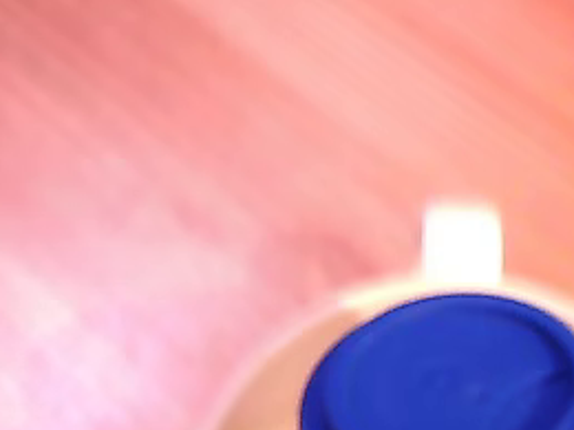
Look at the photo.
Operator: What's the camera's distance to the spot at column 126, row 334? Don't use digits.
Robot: Twenty-four centimetres
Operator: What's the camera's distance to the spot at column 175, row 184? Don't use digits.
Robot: Twenty-six centimetres
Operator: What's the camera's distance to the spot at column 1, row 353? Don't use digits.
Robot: Twenty-four centimetres
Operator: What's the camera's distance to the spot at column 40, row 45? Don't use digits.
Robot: Twenty-eight centimetres
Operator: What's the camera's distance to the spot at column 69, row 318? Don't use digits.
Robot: Twenty-four centimetres
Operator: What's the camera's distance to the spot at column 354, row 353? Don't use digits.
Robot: Eleven centimetres
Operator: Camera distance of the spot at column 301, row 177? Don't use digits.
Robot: Twenty-six centimetres
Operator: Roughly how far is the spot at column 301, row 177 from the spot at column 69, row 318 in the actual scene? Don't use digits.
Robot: Seven centimetres
